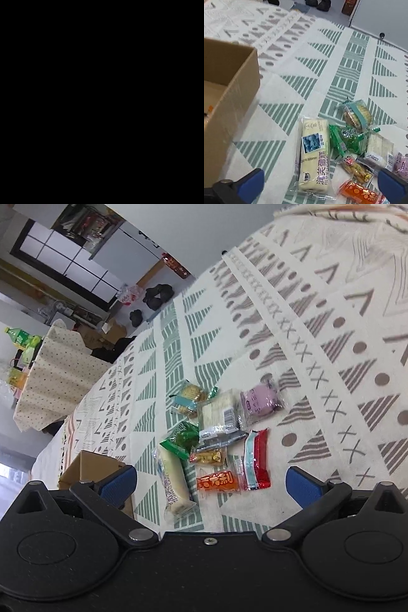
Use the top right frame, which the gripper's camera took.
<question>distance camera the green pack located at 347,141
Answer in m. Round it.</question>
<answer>Approx. 0.29 metres</answer>
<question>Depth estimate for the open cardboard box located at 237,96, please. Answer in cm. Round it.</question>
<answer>Approx. 22 centimetres</answer>
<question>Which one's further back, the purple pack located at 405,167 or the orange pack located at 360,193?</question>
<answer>The purple pack</answer>
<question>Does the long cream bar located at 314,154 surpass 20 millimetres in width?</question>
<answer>Yep</answer>
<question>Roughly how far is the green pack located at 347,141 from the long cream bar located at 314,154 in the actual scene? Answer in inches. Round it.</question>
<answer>Approx. 2 inches</answer>
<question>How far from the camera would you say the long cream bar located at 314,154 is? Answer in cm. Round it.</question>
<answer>Approx. 26 centimetres</answer>
